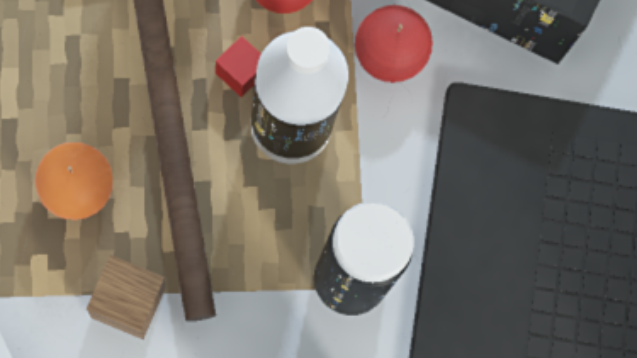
How far is the point at column 277, row 109 away from the point at column 206, row 67 in centimetres? -> Roughly 15.6 cm in a straight line.
70 cm — is the point at column 102, row 211 closer than that to the camera? -> No.
Estimate the distance between the camera and the block at column 126, row 297. In centimetres, please. -> Close to 98.8 cm.
please estimate depth for the bottle at column 298, row 95
In centimetres, please. -> Maybe 94.1 cm.
what is distance of the point at column 340, row 70 to the camera
In centimetres, please. -> Looks like 95.5 cm.
The point at column 70, row 170 is how far from the camera in centimetres? -> The camera is 99.1 cm from the point at column 70, row 170.
Give me the depth of the point at column 206, row 67. In centimetres, please. -> Looks like 109.0 cm.
